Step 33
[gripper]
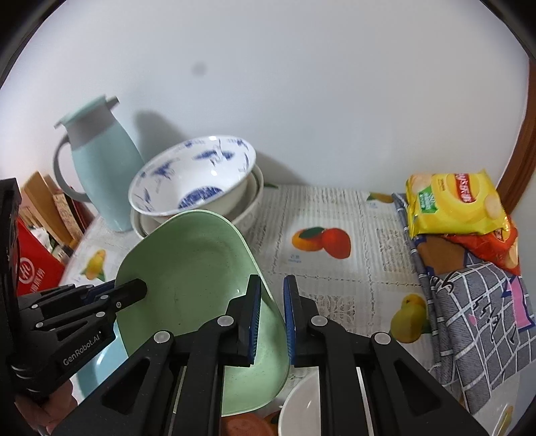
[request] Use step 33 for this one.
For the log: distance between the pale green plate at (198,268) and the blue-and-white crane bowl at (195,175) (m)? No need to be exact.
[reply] My estimate is 0.22 meters.
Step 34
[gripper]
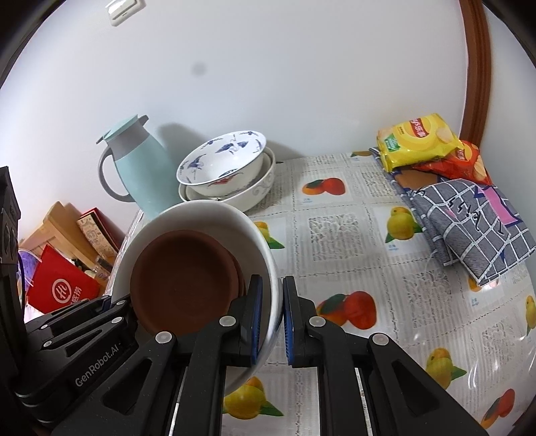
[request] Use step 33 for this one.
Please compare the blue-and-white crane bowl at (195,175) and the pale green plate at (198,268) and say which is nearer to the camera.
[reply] It looks like the pale green plate is nearer.
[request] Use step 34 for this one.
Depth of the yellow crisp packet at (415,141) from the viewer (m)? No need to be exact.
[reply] That's 0.30 meters.
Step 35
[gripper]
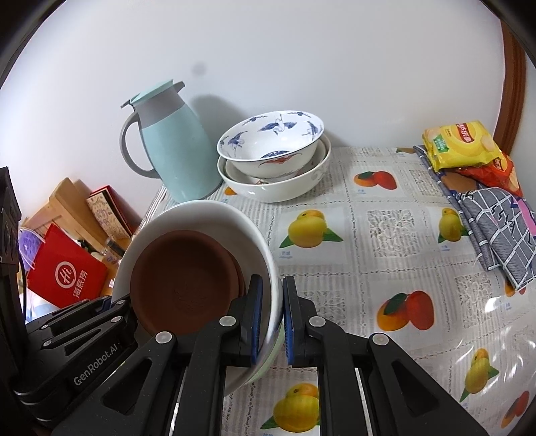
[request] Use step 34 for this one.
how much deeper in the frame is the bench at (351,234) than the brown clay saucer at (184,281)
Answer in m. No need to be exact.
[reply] Looks like 0.18 meters.
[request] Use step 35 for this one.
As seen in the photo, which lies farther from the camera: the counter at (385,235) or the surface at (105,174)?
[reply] Looks like the surface at (105,174).
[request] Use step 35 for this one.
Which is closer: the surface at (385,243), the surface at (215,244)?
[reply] The surface at (215,244) is nearer the lens.
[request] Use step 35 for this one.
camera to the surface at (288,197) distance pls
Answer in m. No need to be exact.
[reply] Estimated at 0.31 meters.
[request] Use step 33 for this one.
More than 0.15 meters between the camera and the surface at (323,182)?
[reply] yes
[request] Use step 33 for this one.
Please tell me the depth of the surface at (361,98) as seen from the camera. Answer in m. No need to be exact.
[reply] Roughly 0.24 meters.
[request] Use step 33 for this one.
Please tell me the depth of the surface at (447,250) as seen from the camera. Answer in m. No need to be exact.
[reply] Around 0.24 meters.
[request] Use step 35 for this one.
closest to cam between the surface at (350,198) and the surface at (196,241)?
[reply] The surface at (196,241) is nearer the lens.
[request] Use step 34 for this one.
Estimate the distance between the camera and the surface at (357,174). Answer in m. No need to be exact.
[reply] I'd say 0.39 meters.
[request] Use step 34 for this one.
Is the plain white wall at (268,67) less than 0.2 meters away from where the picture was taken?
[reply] no
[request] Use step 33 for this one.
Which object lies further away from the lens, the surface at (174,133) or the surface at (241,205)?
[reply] The more distant is the surface at (174,133).
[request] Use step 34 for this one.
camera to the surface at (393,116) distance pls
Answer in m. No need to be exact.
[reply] Somewhere near 0.38 meters.
